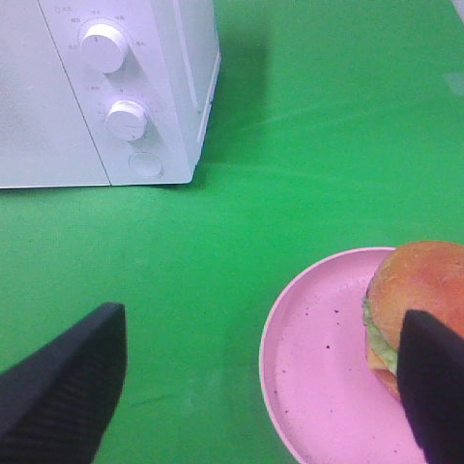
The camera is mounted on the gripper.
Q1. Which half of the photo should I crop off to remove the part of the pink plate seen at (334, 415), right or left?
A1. Right

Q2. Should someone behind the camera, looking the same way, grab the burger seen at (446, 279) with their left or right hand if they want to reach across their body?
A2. Left

